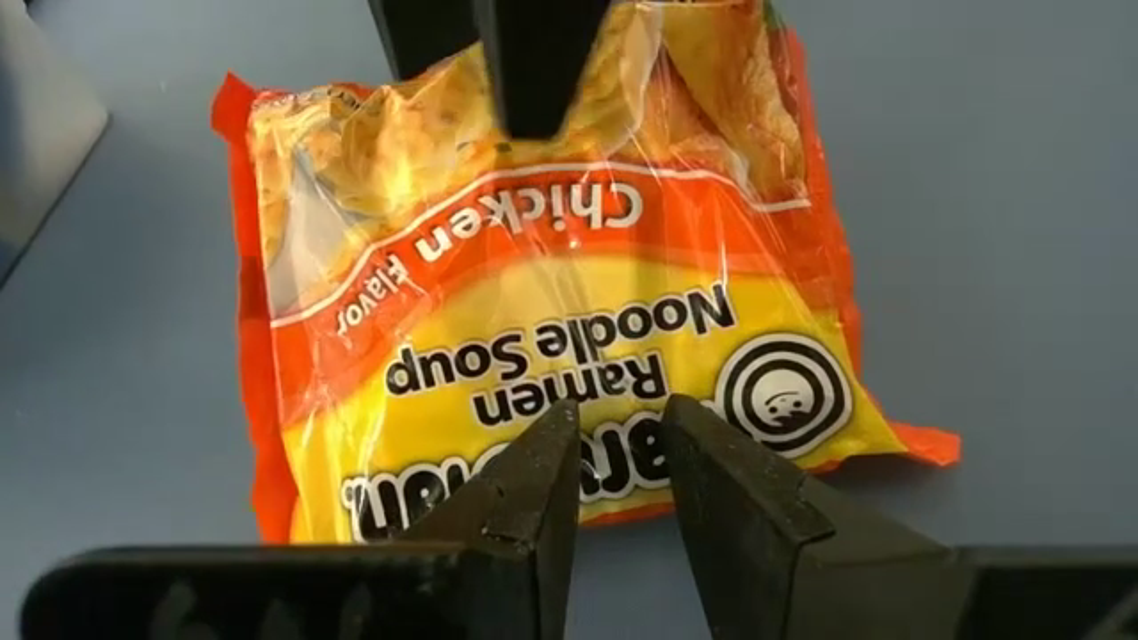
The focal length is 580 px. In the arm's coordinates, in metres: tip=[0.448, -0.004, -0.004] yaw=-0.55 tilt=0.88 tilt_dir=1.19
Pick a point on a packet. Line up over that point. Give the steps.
Packet: at (488, 276)
Going straight down, the gripper lands at: (627, 425)
Offset right in the picture ≈ -0.022 m
Offset up in the picture ≈ 0.022 m
Picture right, in the arm's axes = (cos(yaw), sin(yaw)) = (cos(-0.55), sin(-0.55)) = (0.853, -0.523)
Picture up, in the arm's axes = (-sin(yaw), cos(yaw)) = (0.523, 0.853)
Move = offset right × picture right + offset up × picture up = -0.022 × (0.853, -0.523) + 0.022 × (0.523, 0.853) = (-0.007, 0.030) m
Target = tip + move = (0.448, -0.004) + (-0.007, 0.030) = (0.441, 0.026) m
Distance to move = √((-0.007)² + 0.030²) = 0.031 m
Already lined up (within 0.02 m)? 0.031 ≥ 0.02, so no
